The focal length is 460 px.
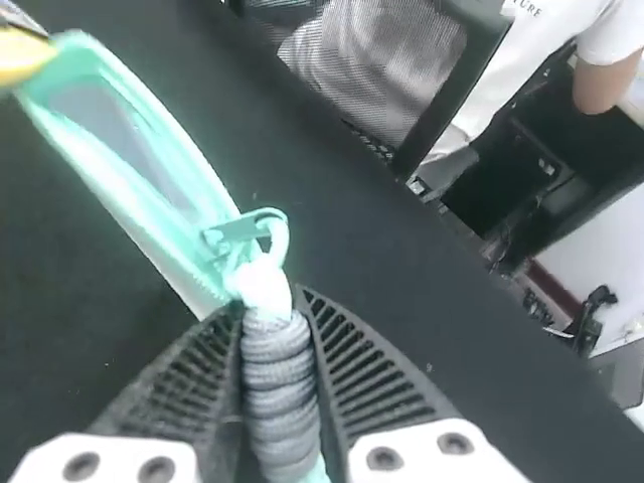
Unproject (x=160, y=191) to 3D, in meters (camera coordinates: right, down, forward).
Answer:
(-0.048, -0.013, 0.142)

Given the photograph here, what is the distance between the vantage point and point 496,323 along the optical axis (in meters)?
0.452

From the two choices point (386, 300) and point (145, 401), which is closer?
point (145, 401)

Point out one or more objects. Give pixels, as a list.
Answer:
- chair (392, 60)
- grey cord (270, 347)

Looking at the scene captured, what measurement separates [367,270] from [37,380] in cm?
26.6

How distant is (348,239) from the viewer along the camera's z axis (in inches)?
17.11

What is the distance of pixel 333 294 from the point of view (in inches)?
15.25

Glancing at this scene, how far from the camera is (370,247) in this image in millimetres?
442

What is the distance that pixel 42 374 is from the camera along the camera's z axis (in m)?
0.266

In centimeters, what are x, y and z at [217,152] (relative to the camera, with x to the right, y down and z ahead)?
(-9.3, -7.7, 43.1)

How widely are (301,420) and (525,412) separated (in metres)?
0.364

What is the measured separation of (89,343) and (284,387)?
225 millimetres

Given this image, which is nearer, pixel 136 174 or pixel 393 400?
pixel 393 400

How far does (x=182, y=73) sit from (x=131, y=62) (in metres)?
0.050

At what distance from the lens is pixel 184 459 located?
72 mm

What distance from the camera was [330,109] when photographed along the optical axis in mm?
557

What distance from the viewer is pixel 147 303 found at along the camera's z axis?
1.034 ft

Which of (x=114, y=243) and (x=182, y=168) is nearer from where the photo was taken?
(x=182, y=168)
